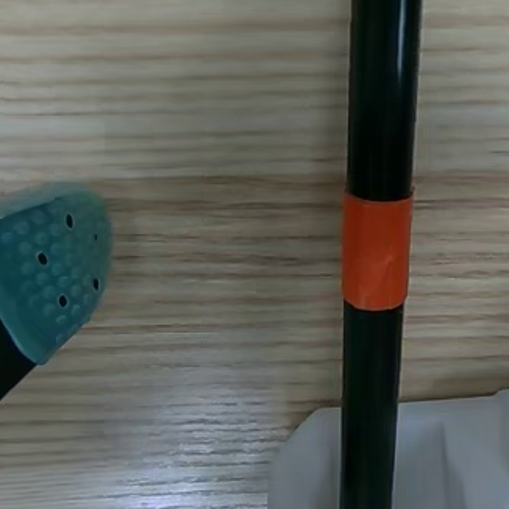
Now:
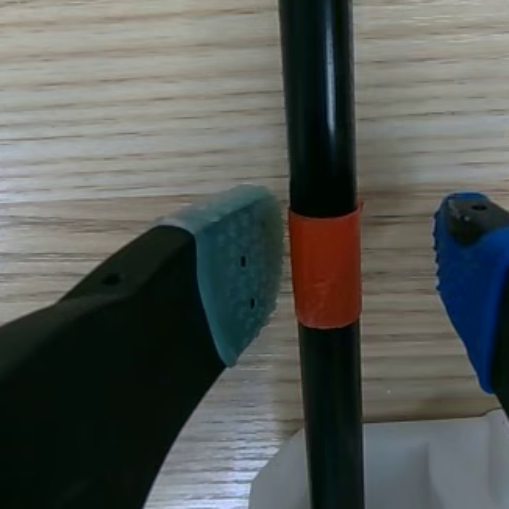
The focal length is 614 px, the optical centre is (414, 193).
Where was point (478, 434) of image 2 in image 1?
[492, 413]
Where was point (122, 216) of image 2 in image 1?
[150, 196]
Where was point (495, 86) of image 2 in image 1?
out of view
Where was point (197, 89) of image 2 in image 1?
[239, 69]
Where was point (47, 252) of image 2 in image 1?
hidden
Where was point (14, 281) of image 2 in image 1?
hidden
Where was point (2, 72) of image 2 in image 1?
[32, 43]
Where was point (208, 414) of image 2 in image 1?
[222, 396]
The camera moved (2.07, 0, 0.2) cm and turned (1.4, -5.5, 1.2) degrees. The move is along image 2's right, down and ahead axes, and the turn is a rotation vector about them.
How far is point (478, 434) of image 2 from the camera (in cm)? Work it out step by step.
Match in image 1: (492, 413)
Lens distortion: small
Without the rotation = (492, 413) rotated by (-1.4, 5.5, -1.2) degrees = (559, 432)
Parallax in x = 559 - 478 = 81 px
Pixels from centre = 559 - 414 = 145 px
Depth = (focal length * move right - pixels from centre * move ahead) / parallax = (614 * 2.07 - 145 * 0.2) / 81 = (1270.98 - 29) / 81 = 1241.98 / 81 = 15.3 cm
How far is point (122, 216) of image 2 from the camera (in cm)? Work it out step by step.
Match in image 1: (150, 196)
Lens distortion: small
Without the rotation = (150, 196) rotated by (-1.4, 5.5, -1.2) degrees = (217, 215)
Parallax in x = 217 - 122 = 95 px
Pixels from centre = 217 - 414 = -197 px
Depth = (focal length * move right - pixels from centre * move ahead) / parallax = (614 * 2.07 - (-197) * 0.2) / 95 = (1270.98 - (-39.4)) / 95 = 1310.38 / 95 = 13.8 cm
